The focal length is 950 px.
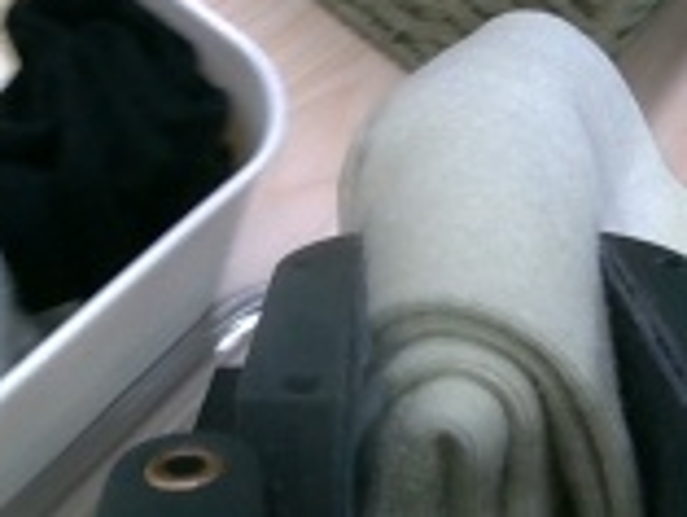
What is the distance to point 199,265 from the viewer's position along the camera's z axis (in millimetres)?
216

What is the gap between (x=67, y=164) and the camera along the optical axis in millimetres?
183

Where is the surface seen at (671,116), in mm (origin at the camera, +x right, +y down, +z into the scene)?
(120, -52, 340)

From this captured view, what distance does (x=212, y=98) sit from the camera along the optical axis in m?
0.210

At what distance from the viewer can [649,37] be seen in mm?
358

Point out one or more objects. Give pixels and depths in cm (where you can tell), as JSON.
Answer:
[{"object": "black sock", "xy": [85, 133], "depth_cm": 18.6}, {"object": "cream sock", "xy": [492, 300]}]

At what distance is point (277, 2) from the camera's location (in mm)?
324

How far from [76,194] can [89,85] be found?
28 mm

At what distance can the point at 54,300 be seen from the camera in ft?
0.622

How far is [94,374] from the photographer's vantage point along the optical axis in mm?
208

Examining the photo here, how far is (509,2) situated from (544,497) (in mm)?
215

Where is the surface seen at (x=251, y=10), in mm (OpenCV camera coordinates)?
(-30, -83, 320)

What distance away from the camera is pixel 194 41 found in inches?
8.54
